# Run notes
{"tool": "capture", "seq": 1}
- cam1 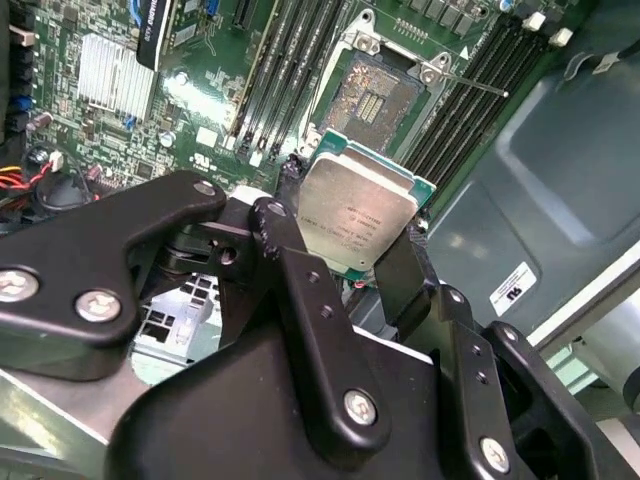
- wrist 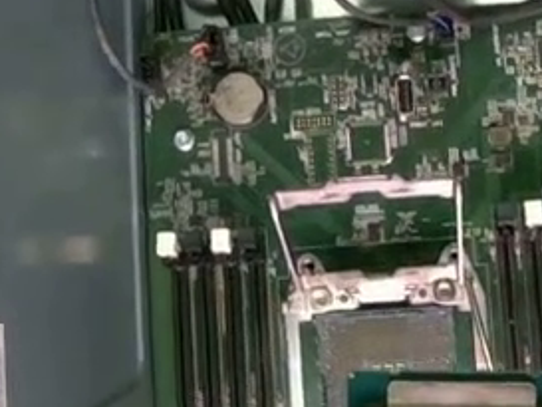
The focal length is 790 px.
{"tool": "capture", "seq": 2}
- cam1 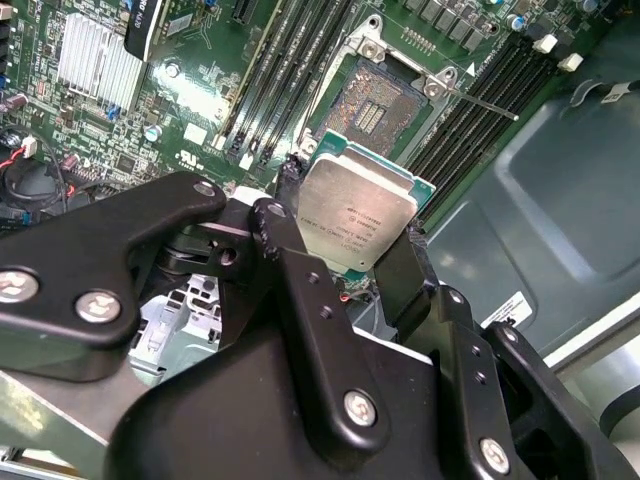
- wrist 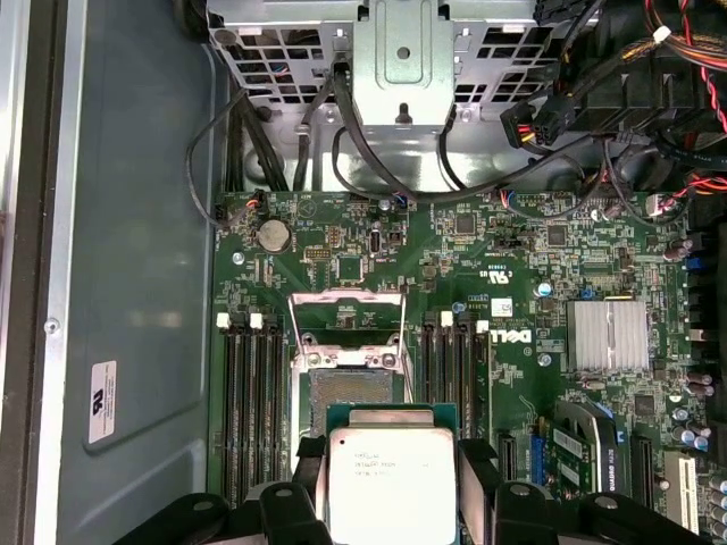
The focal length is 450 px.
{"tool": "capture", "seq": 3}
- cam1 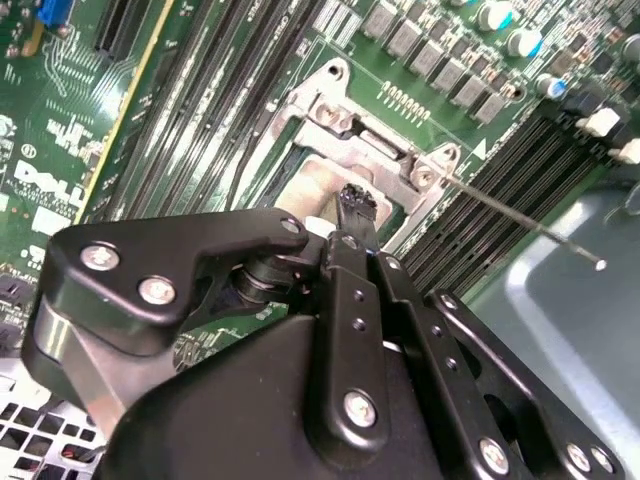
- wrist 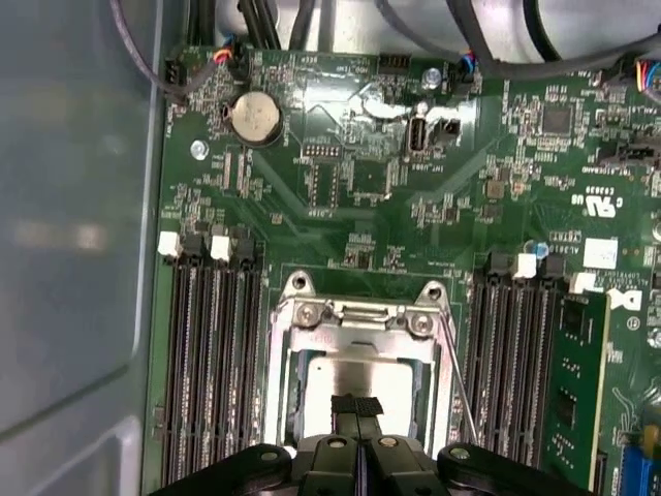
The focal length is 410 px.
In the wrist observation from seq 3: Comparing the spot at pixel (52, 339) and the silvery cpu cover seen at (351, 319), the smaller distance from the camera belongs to the spot at pixel (52, 339).
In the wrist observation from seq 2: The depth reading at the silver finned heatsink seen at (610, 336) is 27.2 centimeters.
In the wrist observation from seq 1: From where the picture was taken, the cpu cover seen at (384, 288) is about 29.3 centimeters away.
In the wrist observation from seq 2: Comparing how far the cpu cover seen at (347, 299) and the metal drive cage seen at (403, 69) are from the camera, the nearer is the metal drive cage.
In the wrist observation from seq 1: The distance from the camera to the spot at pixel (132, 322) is 30.5 centimeters.
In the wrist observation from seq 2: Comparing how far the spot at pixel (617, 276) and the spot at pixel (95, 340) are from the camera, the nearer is the spot at pixel (95, 340).
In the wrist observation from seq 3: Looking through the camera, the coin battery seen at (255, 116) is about 16.5 centimeters away.
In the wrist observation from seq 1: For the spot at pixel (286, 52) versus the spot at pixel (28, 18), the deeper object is the spot at pixel (286, 52).
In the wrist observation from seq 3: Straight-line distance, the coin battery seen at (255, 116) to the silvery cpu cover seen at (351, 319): 9.1 centimeters.
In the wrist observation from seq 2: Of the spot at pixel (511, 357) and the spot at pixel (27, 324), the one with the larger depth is the spot at pixel (511, 357).
